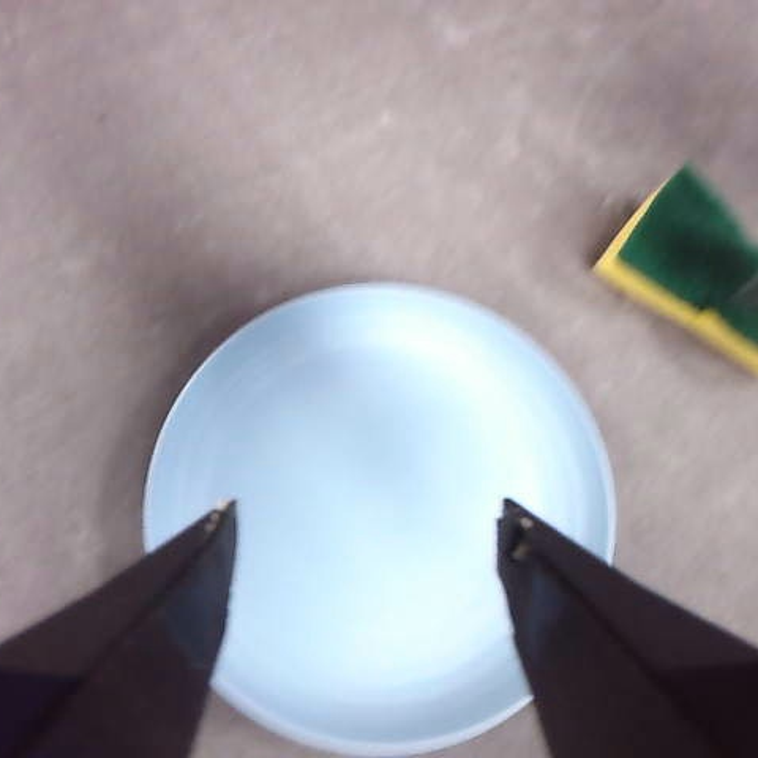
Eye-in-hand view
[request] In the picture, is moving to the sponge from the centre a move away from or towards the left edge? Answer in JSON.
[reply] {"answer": "away from"}
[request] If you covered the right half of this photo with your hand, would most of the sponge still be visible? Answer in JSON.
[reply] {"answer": "no"}
